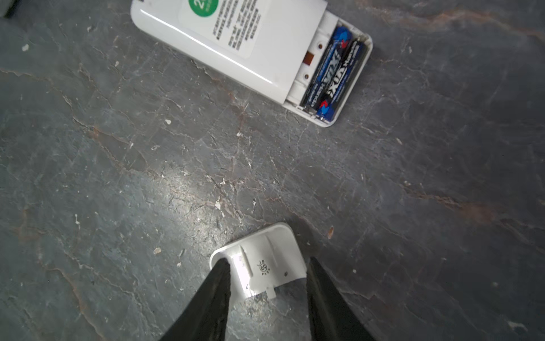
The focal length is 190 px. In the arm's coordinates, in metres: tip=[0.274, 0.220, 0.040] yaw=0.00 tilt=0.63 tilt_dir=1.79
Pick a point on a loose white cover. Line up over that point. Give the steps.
Loose white cover: pixel (274, 251)
Where the gripper would land: (272, 254)
Gap right in the image ≈ 0.001 m
Gap up in the image ≈ 0.002 m
Image right, in the arm's axes = (cos(yaw), sin(yaw)) = (cos(0.00), sin(0.00)) = (1.000, 0.000)
Image up, in the arm's axes = (-sin(yaw), cos(yaw)) = (0.000, 1.000)
Move = gap right · image right + gap up · image up = 0.001 · (1.000, 0.000) + 0.002 · (0.000, 1.000) = (0.001, 0.002) m
New position = tip + move = (0.274, 0.220) + (0.001, 0.002) = (0.275, 0.222) m
Length of the move = √(0.001² + 0.002²) = 0.002 m
Lined up already (within 0.02 m)? 0.002 < 0.02, so yes
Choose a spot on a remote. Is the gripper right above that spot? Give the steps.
Remote: pixel (235, 38)
Where the gripper would land: (272, 254)
Gap right in the image ≈ -0.015 m
Gap up in the image ≈ 0.116 m
Image right, in the arm's axes = (cos(yaw), sin(yaw)) = (cos(0.00), sin(0.00)) = (1.000, 0.000)
Image up, in the arm's axes = (-sin(yaw), cos(yaw)) = (0.000, 1.000)
Move = gap right · image right + gap up · image up = -0.015 · (1.000, 0.000) + 0.116 · (0.000, 1.000) = (-0.015, 0.116) m
New position = tip + move = (0.274, 0.220) + (-0.015, 0.116) = (0.259, 0.336) m
Length of the move = √((-0.015)² + 0.116²) = 0.117 m
Lined up (within 0.02 m)? 0.117 ≥ 0.02, so no
